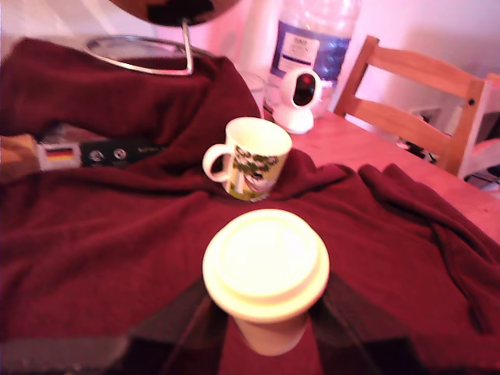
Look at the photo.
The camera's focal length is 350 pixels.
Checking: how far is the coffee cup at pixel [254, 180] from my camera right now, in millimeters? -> 428 mm.
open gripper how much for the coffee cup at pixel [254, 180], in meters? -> 0.082 m.
